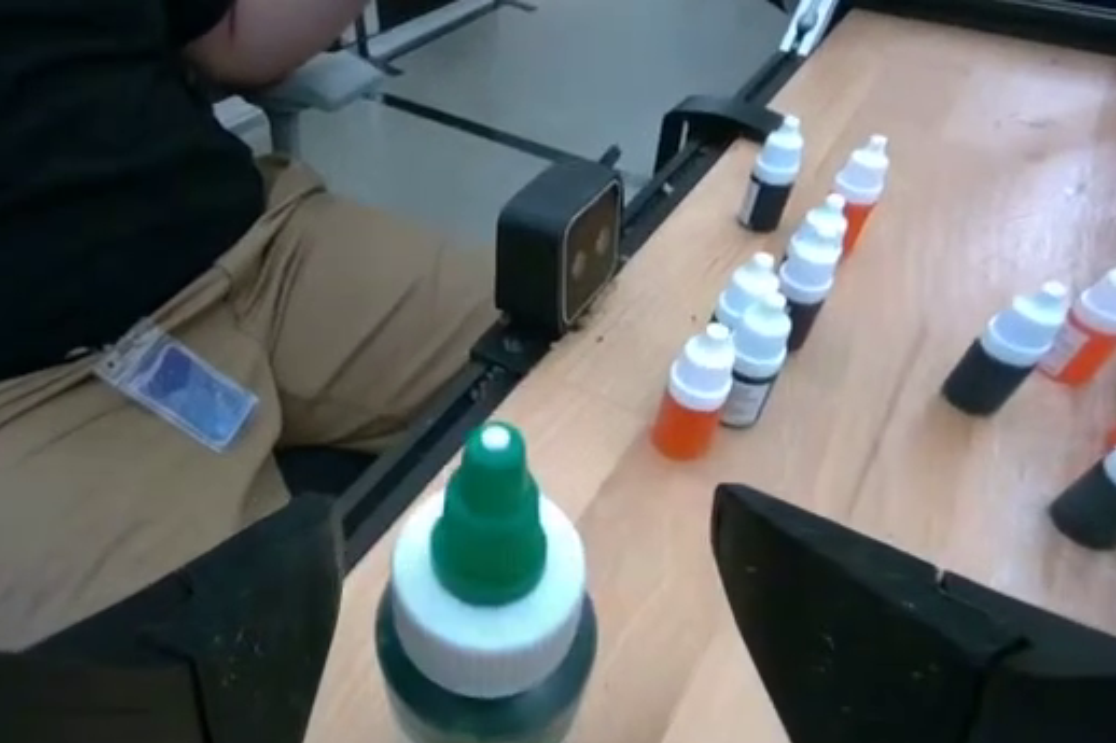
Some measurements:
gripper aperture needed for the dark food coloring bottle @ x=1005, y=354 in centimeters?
1.8 cm
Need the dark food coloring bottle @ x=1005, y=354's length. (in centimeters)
4.8 cm
